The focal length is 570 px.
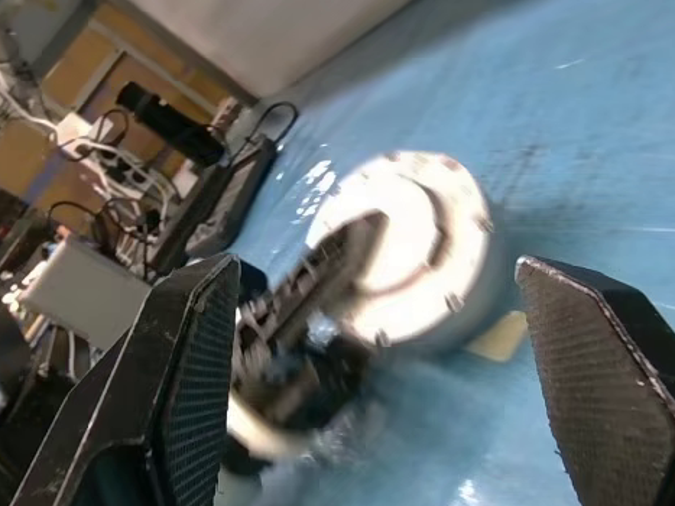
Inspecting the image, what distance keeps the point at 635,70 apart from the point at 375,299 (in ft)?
0.562

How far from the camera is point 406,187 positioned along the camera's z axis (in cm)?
25.2

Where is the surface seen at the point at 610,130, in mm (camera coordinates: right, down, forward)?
(126, -57, 266)

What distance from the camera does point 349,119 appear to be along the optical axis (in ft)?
2.014

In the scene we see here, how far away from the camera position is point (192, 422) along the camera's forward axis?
7.1cm

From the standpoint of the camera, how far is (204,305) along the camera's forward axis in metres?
0.080

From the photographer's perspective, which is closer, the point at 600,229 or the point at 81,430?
the point at 81,430

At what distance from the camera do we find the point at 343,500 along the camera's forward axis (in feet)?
0.845

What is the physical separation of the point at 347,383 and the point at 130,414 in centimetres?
22.9

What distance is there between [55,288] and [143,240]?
166 mm

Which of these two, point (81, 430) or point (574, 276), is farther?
point (574, 276)

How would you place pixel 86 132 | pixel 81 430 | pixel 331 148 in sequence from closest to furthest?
pixel 81 430 < pixel 331 148 < pixel 86 132

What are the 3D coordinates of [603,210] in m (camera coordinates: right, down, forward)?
(0.110, -0.018, 0.240)

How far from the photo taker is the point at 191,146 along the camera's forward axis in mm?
1066

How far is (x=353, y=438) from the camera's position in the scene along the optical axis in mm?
271

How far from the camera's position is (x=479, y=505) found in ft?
0.662

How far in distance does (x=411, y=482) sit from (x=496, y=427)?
44 mm

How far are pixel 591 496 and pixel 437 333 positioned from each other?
15.3 cm

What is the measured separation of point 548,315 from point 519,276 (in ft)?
0.047

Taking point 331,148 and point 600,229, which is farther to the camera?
point 331,148

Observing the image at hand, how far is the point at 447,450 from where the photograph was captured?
0.736 feet

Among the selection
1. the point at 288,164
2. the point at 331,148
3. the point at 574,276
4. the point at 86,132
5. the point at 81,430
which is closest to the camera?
the point at 81,430

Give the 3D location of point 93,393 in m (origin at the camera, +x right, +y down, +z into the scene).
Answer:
(-0.028, 0.016, 0.065)
